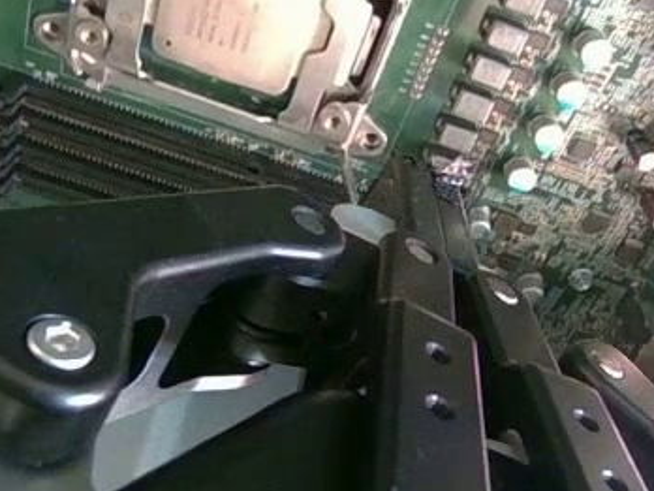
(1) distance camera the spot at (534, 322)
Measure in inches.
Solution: Roughly 4.6 in.
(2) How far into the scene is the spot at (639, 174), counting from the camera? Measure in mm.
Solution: Roughly 218 mm.
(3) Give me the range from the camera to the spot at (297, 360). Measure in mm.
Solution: Roughly 111 mm.
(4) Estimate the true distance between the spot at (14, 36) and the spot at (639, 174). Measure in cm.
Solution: Roughly 18.5 cm.
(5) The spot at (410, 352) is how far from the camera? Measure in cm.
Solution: Roughly 9.0 cm.
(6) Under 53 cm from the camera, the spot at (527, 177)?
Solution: Yes.
